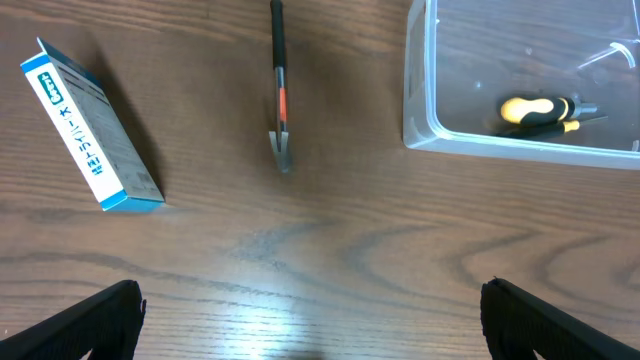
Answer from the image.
Seen from the wrist camera, the box seen at (67, 89) is offset from the fingertips by 8 inches to the left.
The TCP must translate sideways to align with the yellow-and-black screwdriver seen at (538, 111), by 9 inches to the right.
The depth of the box seen at (67, 89) is 10 inches.
In the wrist camera image, pointing straight at the box seen at (67, 89) requires the gripper to move up.
The axial distance from the jaws to the yellow-and-black screwdriver seen at (538, 111) is 11 inches.
